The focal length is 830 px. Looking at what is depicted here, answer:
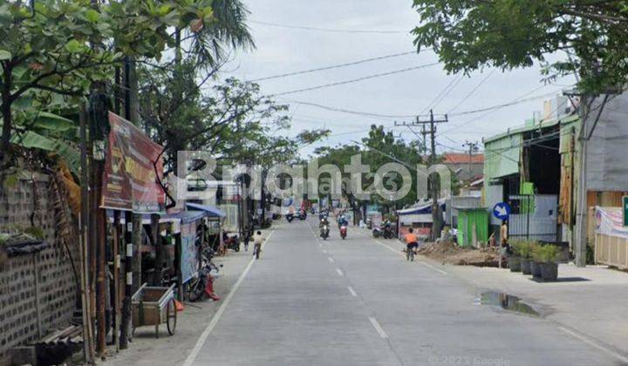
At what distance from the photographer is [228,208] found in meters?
56.1

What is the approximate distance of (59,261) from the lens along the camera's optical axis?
15.1m

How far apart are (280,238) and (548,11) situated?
2006 inches

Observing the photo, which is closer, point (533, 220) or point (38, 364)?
point (38, 364)

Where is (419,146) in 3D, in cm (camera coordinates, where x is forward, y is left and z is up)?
(7100, -911, 311)

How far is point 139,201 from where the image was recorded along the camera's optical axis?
13.6m

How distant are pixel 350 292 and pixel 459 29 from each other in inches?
443

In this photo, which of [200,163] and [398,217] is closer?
[200,163]

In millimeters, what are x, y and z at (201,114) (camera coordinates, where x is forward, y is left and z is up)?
(24594, 3338, 2039)

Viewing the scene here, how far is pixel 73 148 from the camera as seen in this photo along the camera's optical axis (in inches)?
550

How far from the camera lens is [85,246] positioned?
11.2 meters

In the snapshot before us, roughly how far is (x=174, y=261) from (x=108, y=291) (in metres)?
7.95

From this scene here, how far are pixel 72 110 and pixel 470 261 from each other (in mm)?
23801

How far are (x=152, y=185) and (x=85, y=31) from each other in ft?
27.1

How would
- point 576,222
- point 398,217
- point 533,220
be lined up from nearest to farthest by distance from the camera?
point 576,222 → point 533,220 → point 398,217

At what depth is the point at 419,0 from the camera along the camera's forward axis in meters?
12.4

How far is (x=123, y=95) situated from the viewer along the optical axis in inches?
650

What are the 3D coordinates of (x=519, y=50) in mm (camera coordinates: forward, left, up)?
(12109, -3012, 1950)

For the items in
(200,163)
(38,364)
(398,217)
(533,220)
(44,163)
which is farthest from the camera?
(398,217)

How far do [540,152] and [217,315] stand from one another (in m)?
26.3

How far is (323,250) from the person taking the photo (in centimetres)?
4459

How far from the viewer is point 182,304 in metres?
19.9
